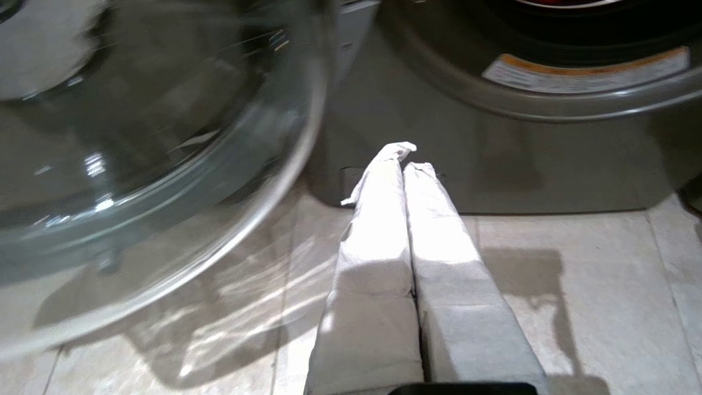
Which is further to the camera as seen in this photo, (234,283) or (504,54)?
(234,283)

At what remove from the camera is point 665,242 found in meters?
0.790

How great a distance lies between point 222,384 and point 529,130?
23.12 inches

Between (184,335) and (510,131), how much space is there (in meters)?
0.590

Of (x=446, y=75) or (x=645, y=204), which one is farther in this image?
(x=645, y=204)

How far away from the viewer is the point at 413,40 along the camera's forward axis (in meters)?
0.482

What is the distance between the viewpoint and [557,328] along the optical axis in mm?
716

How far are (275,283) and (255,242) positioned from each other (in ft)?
0.285

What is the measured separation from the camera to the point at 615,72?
0.533 metres

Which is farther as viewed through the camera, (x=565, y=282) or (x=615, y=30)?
(x=565, y=282)

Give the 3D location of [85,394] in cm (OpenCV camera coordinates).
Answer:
(-40.0, 29.7, 66.6)

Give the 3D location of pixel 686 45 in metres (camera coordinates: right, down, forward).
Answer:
(0.394, -0.178, 0.498)

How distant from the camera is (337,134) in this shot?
62.3cm

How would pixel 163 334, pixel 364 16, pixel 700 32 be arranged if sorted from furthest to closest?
pixel 163 334
pixel 700 32
pixel 364 16

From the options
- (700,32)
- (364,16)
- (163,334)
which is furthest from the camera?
(163,334)

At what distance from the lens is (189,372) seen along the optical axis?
0.682m

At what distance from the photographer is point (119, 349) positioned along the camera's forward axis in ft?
2.296

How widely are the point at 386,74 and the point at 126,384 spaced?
0.601 m

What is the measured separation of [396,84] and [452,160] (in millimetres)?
185

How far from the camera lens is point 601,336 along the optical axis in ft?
2.323

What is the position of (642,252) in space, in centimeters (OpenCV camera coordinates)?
(53.4, 10.1, 78.0)

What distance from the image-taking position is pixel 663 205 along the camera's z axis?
831 millimetres

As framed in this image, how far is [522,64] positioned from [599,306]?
0.459 meters
